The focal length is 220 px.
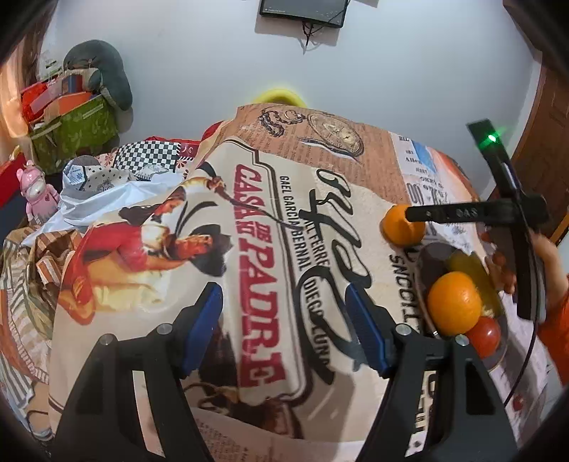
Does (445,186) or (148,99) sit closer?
(445,186)

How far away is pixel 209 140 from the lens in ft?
1.623

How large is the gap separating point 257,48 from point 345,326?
3.874 feet

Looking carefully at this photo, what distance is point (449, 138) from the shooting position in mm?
1151

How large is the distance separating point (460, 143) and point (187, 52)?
6.183ft

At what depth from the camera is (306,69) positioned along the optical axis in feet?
2.961

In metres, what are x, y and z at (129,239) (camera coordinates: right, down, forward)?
(-0.124, 0.008, 0.143)

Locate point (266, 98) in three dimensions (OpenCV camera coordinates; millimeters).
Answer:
(-97, -673, 986)

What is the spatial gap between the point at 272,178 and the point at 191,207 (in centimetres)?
12.7

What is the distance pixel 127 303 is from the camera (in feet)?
0.384

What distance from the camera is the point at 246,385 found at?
11.9 centimetres

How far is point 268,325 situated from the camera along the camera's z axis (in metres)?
0.156

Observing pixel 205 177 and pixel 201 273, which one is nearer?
pixel 201 273

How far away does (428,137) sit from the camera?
1.167 m

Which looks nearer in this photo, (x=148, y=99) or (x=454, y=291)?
(x=454, y=291)

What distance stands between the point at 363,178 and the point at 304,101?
0.926 m

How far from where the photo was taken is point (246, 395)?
0.374 feet

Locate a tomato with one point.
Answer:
(483, 336)
